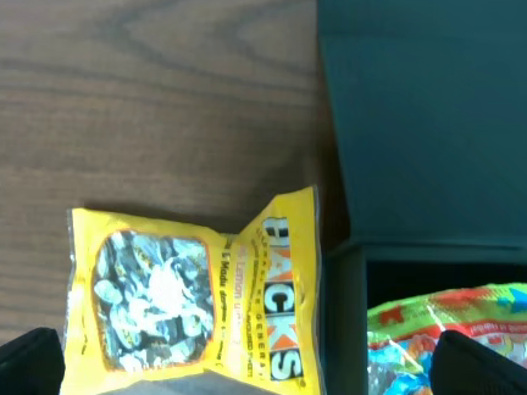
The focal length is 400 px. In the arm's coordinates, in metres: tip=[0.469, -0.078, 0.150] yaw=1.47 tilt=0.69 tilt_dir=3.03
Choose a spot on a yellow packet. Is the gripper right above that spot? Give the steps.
Yellow packet: at (193, 298)
Going straight down, the gripper lands at: (239, 325)
Offset right in the image ~ -0.026 m
Offset up in the image ~ 0.014 m
Image right, in the arm's axes = (cos(yaw), sin(yaw)) = (cos(1.47), sin(1.47)) = (0.101, 0.995)
Image up, in the arm's axes = (-sin(yaw), cos(yaw)) = (-0.995, 0.101)
Move = offset right * image right + offset up * image up = -0.026 * (0.101, 0.995) + 0.014 * (-0.995, 0.101) = (-0.017, -0.024) m
Goal = tip + move = (0.469, -0.078) + (-0.017, -0.024) = (0.452, -0.102) m
Length of the move = sqrt((-0.017)**2 + (-0.024)**2) = 0.029 m
Lined up (within 0.02 m)? 0.029 >= 0.02, so no
